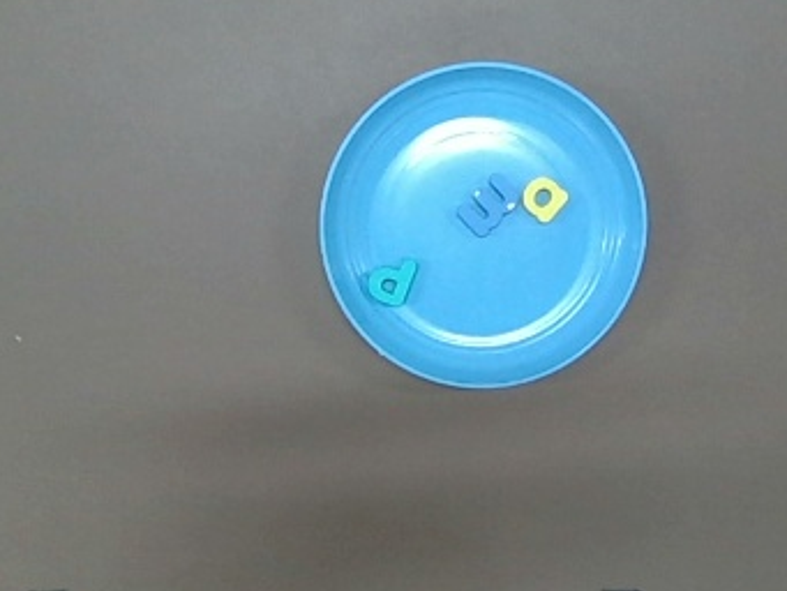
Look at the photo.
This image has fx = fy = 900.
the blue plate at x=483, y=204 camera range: 55.4 centimetres
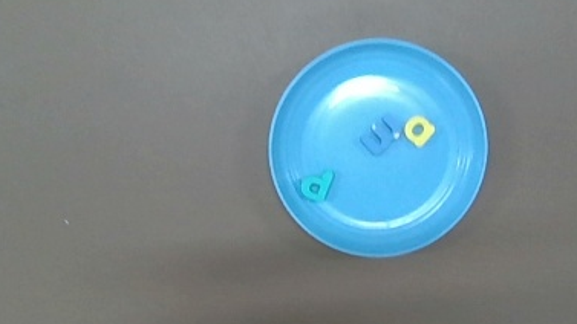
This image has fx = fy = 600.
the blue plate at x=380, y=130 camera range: 55.0 centimetres
